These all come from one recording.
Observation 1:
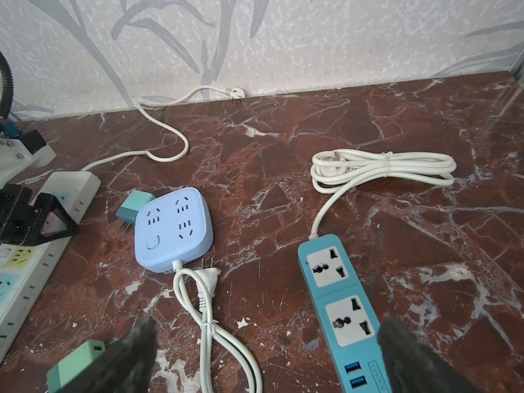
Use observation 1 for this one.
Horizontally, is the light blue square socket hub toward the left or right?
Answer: left
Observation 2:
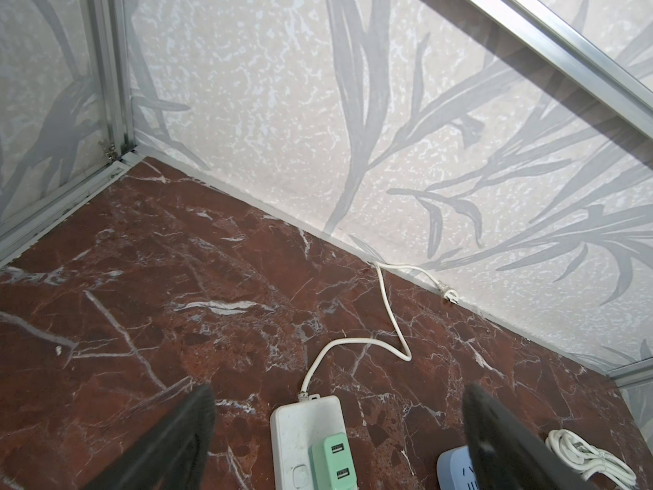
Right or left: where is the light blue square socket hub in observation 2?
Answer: right
